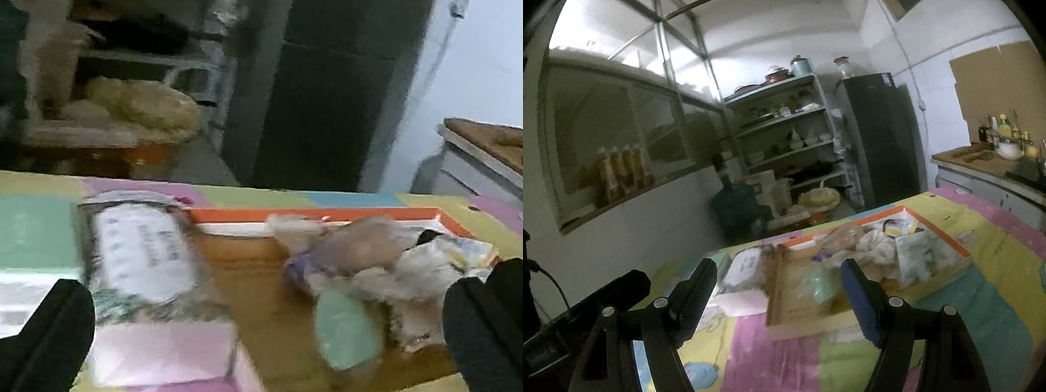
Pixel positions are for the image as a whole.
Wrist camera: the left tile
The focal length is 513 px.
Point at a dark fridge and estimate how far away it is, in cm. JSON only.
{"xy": [343, 46], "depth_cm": 214.9}
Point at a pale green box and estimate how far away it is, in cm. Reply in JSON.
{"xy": [28, 238], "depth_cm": 28.7}
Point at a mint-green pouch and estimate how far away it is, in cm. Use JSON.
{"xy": [343, 334], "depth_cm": 32.0}
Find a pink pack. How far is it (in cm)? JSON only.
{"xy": [166, 354], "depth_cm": 27.6}
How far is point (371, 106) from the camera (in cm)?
236.6
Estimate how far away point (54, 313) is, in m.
0.095
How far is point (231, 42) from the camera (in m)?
2.383
